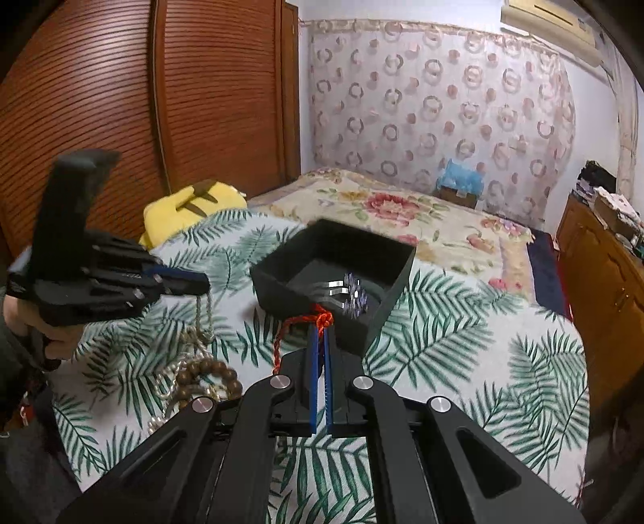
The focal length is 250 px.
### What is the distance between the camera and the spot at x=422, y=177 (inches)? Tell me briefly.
The camera sees the spot at x=422, y=177 at a depth of 73.3 in.

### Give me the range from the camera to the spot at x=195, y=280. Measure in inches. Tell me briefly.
The spot at x=195, y=280 appears at a camera distance of 7.4 in.

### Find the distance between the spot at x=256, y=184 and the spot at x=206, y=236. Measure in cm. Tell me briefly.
The distance from the spot at x=256, y=184 to the spot at x=206, y=236 is 93.7 cm.

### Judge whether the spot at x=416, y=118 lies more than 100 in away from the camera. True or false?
false

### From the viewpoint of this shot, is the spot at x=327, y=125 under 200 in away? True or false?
true

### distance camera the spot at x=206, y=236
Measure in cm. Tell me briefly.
The spot at x=206, y=236 appears at a camera distance of 40.3 cm.

